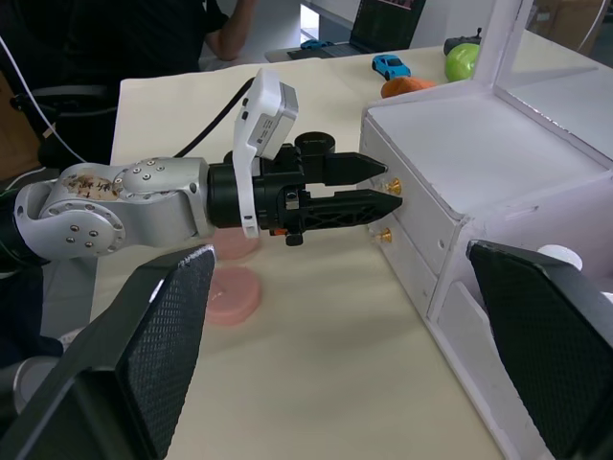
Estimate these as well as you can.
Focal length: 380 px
**Tell me the distance between the camera and the sponges at pixel column 235, row 292. In cm, please. Answer in a sentence.**
Relative to the camera, the sponges at pixel column 235, row 292 sit at a depth of 32.3 centimetres.

**In this image, is point column 219, row 337 over 49 centimetres away from the camera? Return a boolean.**
false

**Which is at a greater distance from the camera, point column 262, row 220 or point column 167, row 293? Answer in a sentence.**
Between point column 262, row 220 and point column 167, row 293, the more distant from the lens is point column 262, row 220.

